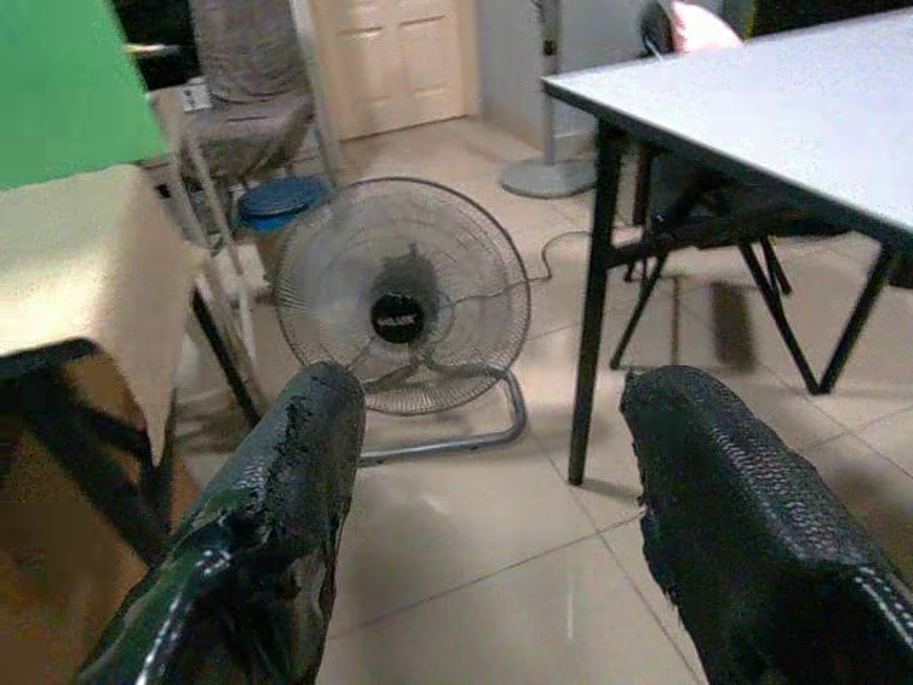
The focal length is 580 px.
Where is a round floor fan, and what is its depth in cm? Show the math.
Pixel: (401, 281)
Edges: (386, 179), (423, 453)
Apparent span = sqrt((423 - 386)**2 + (453 - 179)**2) = 276 px
Actual span ~ 49.8 cm
Distance = focal length * actual span / apparent span = 580 * 49.8 / 276 = 104.7 cm
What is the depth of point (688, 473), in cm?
7.6
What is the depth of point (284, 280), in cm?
98.0
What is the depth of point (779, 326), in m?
1.037
